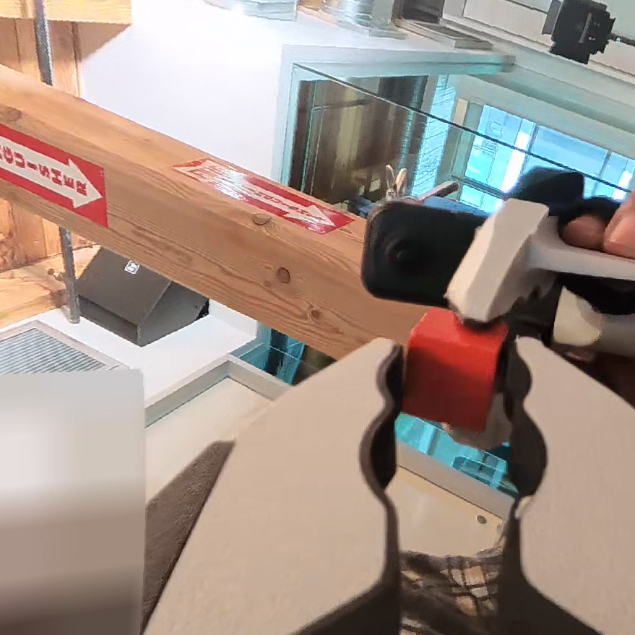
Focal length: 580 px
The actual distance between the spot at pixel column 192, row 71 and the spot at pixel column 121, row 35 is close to 0.4 m.
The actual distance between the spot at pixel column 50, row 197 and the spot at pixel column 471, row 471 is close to 3.4 m.
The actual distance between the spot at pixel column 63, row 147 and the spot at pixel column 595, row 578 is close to 1.2 m.
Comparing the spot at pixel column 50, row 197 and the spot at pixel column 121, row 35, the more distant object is the spot at pixel column 121, row 35.
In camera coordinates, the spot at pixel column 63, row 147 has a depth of 1.1 m.
